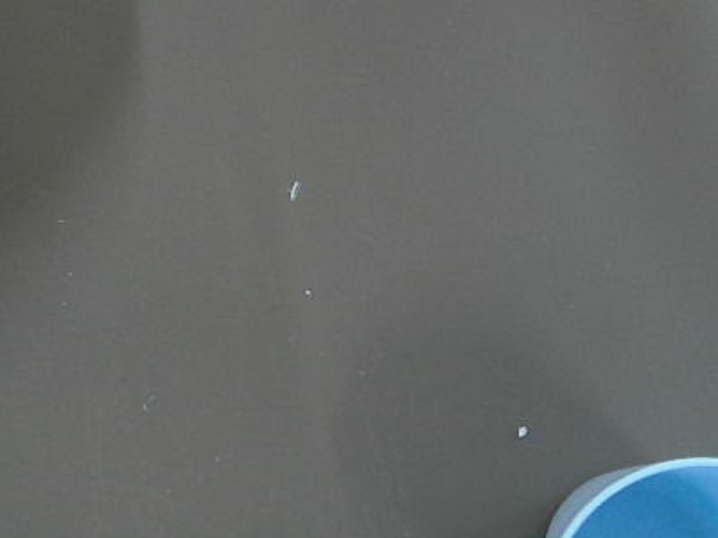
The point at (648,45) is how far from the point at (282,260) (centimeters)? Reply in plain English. Looks like 14.9 centimeters.
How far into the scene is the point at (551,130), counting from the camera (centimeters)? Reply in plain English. Estimated at 29.2 centimeters.
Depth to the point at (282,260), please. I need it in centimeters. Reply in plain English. The point at (282,260) sits about 29.4 centimeters away.
